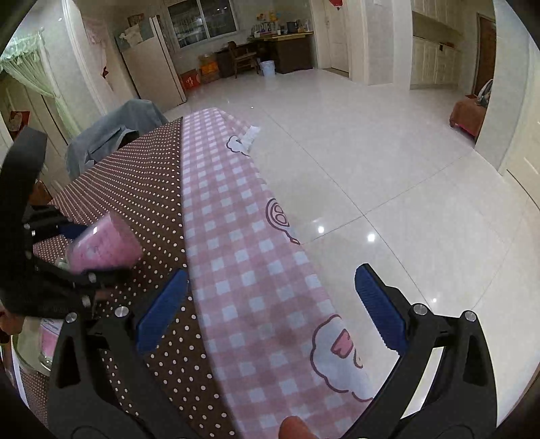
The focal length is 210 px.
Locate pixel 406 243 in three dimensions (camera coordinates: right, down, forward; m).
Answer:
(0.688, 0.173, 0.881)

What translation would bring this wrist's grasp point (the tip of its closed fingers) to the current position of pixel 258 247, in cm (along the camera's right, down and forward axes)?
(-1.2, -0.2, 5.8)

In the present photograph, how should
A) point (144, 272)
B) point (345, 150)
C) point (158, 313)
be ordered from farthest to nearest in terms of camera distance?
point (345, 150) > point (144, 272) > point (158, 313)

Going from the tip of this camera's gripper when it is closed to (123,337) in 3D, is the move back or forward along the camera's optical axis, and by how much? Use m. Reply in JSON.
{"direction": "back", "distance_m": 0.082}

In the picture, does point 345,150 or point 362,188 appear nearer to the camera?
point 362,188

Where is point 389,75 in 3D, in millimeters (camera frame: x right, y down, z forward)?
(1729, -1935, 2186)

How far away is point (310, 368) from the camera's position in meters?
0.113

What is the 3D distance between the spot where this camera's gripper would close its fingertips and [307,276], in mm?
47

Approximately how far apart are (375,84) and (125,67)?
12.636 ft

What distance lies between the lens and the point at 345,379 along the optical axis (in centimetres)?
10.2

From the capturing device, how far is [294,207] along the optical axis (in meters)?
1.161

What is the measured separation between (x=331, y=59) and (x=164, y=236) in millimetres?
3938

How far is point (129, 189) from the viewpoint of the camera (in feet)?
0.963

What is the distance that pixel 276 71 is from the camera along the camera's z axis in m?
3.111

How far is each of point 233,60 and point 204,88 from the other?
32.51 inches

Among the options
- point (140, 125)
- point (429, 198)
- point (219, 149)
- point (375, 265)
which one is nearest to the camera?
point (219, 149)

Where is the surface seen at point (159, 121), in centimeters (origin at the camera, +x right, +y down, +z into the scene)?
(-41.0, -32.5, 64.5)

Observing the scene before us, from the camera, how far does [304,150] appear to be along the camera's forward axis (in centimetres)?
147.8

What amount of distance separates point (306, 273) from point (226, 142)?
24.4cm

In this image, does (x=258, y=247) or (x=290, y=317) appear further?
(x=258, y=247)

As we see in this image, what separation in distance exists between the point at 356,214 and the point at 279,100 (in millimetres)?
1769

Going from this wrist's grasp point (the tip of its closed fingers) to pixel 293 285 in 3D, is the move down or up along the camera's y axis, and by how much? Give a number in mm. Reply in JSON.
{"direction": "down", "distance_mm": 25}

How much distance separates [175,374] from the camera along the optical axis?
0.116 metres

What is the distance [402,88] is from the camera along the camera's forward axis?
216.0 centimetres

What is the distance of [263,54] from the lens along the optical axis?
322.4 cm

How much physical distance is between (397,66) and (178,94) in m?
3.485

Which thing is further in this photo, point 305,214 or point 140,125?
point 305,214
